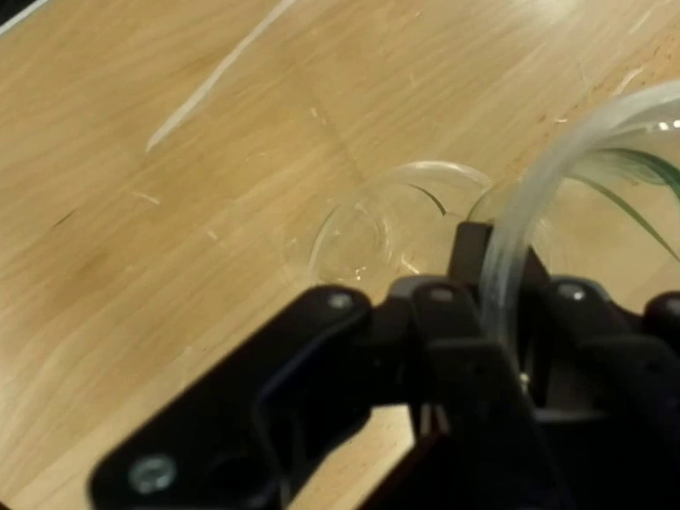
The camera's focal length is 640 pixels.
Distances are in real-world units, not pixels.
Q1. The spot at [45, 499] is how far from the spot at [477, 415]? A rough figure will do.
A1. I'd say 12 in.

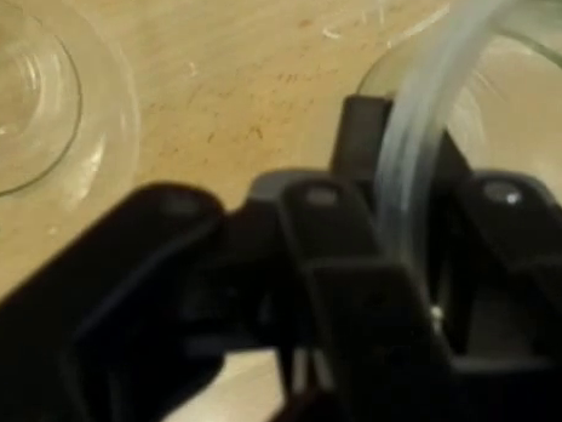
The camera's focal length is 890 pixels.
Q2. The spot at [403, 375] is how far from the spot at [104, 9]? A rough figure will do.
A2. I'd say 11 in.

